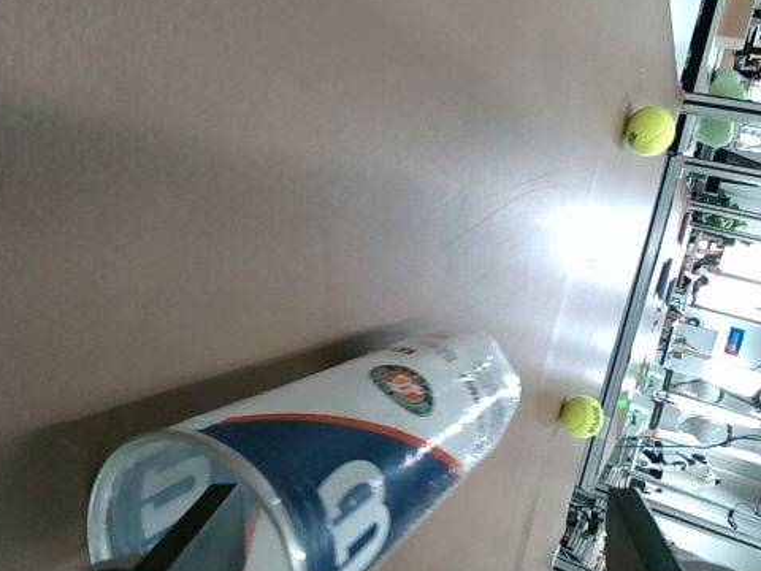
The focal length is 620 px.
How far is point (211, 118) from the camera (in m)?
0.19
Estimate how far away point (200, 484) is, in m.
0.19
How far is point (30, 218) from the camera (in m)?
0.15
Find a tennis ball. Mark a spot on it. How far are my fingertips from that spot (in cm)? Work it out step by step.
Where the fingertips would meet: at (424, 521), depth ~ 16.4 cm
Tennis ball: at (582, 417), depth ~ 97.5 cm
Forward = object depth - fingertip depth = 97.5 - 16.4 = 81.1 cm
Right of the fingertips ~ 20.0 cm
Down from the fingertips ~ 14.2 cm
Total distance = sqrt(forward**2 + right**2 + down**2) = sqrt(81.1**2 + 20.0**2 + 14.2**2) = 84.7 cm
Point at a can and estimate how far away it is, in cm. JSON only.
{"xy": [343, 456], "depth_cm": 19.5}
